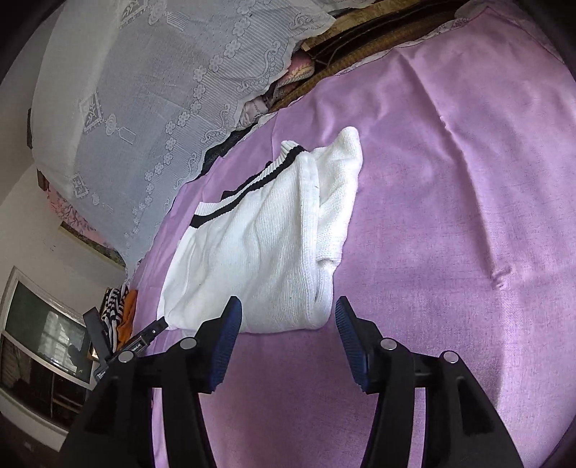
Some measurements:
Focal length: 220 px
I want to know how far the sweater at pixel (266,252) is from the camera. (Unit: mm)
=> 208 mm.
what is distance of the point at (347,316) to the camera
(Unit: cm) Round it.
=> 10 cm.
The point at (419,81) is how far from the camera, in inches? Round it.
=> 6 in.
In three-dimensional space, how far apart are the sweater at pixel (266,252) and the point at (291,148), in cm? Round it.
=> 15 cm.
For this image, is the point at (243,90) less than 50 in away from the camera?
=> Yes.
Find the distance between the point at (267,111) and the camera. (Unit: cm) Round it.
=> 52 cm.
